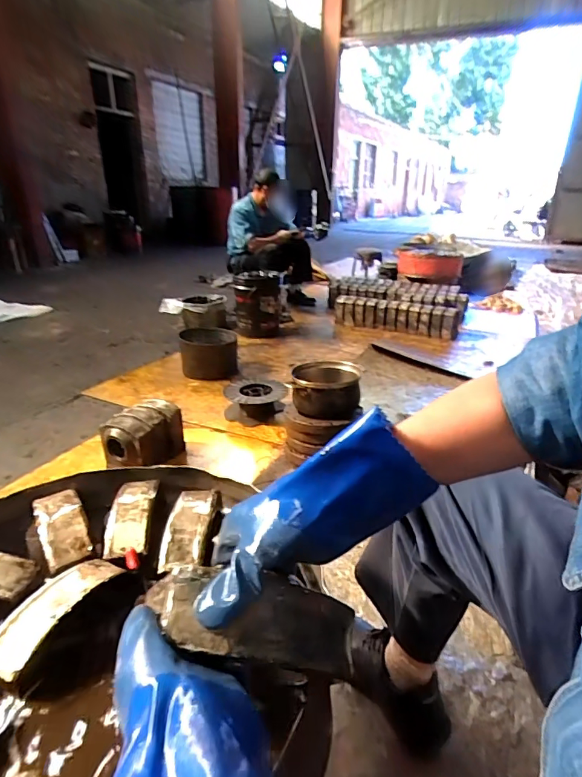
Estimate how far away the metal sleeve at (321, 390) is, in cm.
136.9
